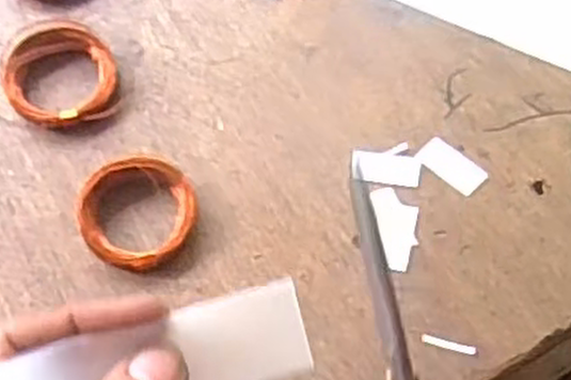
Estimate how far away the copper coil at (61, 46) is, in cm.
38.6
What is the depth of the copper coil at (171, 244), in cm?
36.2
